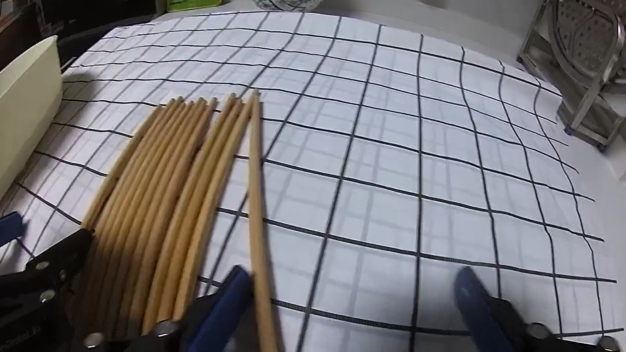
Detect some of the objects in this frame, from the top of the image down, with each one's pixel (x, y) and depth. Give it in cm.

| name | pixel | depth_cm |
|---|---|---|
| wooden chopstick | [159, 203] | 13.0 |
| wooden chopstick | [202, 231] | 12.4 |
| wooden chopstick | [169, 292] | 10.3 |

